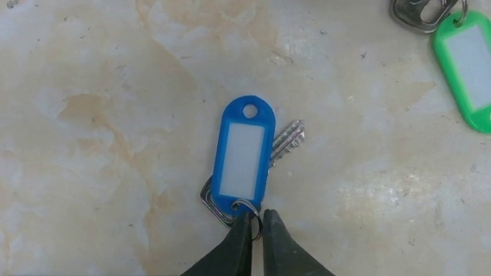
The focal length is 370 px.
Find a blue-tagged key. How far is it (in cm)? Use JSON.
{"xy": [249, 119], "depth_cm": 15.3}
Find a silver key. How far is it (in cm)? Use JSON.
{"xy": [289, 138], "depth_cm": 15.3}
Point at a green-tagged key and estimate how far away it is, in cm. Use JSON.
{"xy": [469, 53], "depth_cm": 14.2}
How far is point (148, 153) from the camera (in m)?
0.160
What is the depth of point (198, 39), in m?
0.155
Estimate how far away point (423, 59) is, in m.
0.146
